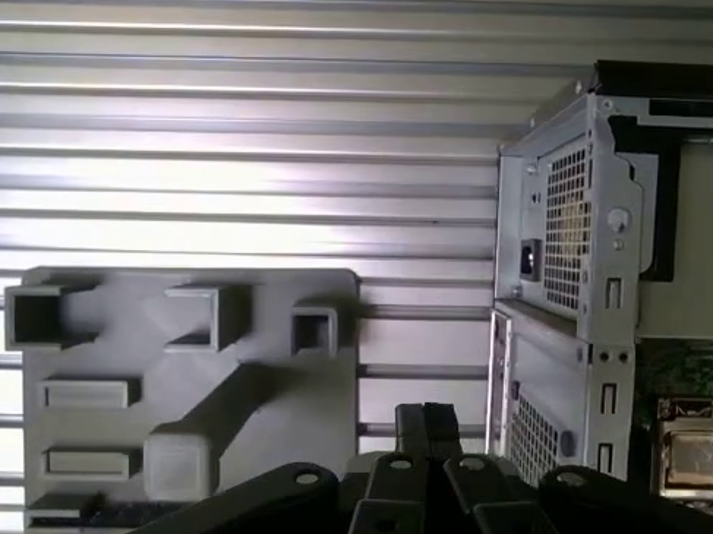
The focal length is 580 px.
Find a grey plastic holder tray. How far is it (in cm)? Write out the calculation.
Pixel: (174, 385)
Endpoints: (25, 416), (356, 416)
Span in pixels = 356 - 25 = 331 px
Physical span ≈ 21.5 cm
Depth = focal length * physical span / span in pixels = 580 * 21.5 / 331 = 37.7 cm
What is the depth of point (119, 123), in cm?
37.2
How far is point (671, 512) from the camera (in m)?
0.098
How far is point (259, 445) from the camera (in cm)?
37.4
